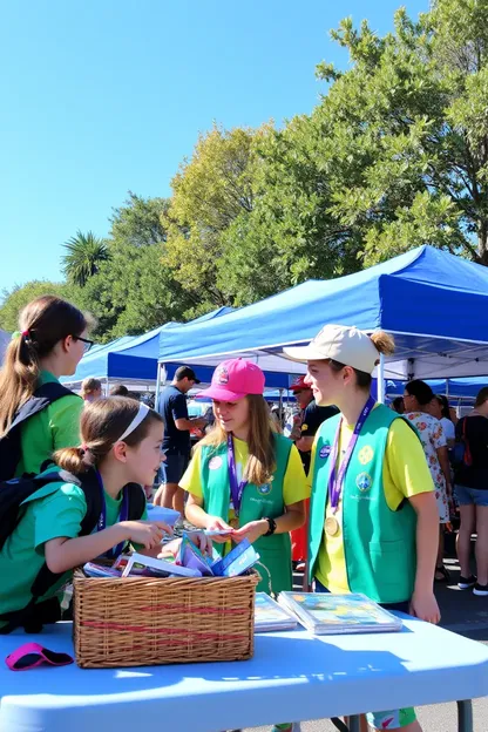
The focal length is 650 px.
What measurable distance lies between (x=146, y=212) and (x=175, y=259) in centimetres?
1541

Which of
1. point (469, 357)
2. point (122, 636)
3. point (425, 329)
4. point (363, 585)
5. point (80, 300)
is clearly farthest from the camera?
point (80, 300)

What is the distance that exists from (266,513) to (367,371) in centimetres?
70

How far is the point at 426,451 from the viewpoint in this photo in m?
5.99

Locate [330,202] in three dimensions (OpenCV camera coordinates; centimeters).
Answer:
(217, -412, 1631)

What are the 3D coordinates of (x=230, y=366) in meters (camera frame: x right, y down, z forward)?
(-0.05, 0.00, 2.64)

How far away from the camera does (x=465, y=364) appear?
829cm

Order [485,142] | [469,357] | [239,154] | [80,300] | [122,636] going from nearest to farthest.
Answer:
[122,636] < [469,357] < [485,142] < [239,154] < [80,300]

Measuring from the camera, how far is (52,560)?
60.6 inches

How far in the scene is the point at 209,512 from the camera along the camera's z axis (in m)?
2.63

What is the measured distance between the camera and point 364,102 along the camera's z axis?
51.8 ft

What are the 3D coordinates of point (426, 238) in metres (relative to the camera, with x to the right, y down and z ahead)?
(3.77, -2.63, 13.41)

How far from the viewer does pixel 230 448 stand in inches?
104

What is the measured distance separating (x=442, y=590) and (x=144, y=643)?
5.05 metres

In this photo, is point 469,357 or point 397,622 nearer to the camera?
point 397,622

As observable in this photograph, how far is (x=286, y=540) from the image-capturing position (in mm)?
2586

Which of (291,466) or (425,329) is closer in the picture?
(291,466)

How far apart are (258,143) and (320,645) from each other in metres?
18.0

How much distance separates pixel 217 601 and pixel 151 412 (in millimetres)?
657

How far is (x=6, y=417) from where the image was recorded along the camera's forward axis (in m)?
2.20

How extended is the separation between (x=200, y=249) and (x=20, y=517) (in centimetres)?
2736

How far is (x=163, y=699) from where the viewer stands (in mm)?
1248

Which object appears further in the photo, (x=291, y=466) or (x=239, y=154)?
(x=239, y=154)
